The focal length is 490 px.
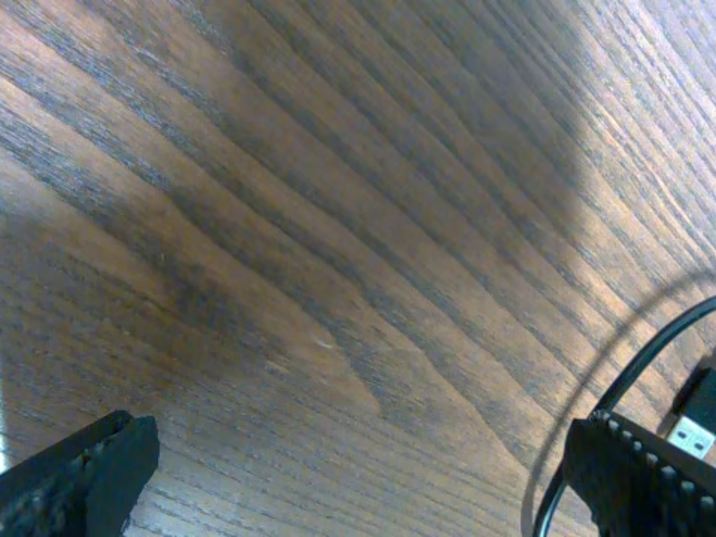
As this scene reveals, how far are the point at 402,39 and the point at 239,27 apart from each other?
3.8 centimetres

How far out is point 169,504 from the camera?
4.42 inches

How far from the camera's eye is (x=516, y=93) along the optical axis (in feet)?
0.425

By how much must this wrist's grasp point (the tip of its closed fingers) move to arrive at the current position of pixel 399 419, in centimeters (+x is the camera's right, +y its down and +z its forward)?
(1.0, 0.7, 3.6)

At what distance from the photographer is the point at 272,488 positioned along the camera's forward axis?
0.121 m

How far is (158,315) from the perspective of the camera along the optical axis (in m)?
0.105

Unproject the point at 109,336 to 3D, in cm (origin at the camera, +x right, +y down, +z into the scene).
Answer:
(-5.2, 1.4, 10.2)

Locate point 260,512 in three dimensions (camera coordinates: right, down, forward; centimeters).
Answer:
(-2.4, 6.1, 12.1)

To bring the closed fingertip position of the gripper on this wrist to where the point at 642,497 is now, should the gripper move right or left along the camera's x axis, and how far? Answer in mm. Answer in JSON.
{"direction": "right", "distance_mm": 44}

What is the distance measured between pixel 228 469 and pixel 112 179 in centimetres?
7.1

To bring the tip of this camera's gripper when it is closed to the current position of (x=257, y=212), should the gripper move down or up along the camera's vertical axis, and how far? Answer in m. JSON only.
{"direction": "up", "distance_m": 0.046}

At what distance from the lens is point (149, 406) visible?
10.7 centimetres

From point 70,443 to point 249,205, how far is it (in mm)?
57

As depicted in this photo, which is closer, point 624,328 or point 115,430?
point 115,430

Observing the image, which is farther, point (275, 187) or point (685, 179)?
point (685, 179)

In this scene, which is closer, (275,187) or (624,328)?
(275,187)

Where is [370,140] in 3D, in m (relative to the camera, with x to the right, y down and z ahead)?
(0.003, -0.031, 0.117)

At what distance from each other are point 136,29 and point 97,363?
68 mm

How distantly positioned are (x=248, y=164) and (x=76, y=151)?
3.3cm

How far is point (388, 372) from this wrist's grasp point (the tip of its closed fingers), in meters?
0.034

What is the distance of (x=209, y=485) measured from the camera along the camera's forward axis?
0.115 metres

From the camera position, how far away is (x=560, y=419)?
15.4cm

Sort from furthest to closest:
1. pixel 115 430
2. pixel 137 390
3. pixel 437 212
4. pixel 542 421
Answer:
pixel 542 421 > pixel 437 212 > pixel 137 390 > pixel 115 430

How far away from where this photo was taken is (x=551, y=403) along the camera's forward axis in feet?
0.496

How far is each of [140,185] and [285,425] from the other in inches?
2.56

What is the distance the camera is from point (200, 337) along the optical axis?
10.9 cm

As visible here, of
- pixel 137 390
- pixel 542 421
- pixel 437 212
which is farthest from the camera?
pixel 542 421
